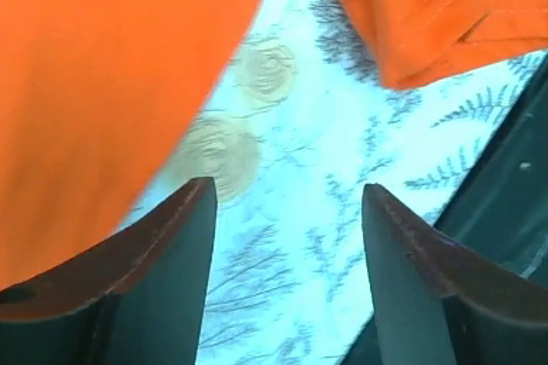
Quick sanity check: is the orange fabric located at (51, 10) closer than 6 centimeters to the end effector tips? nope
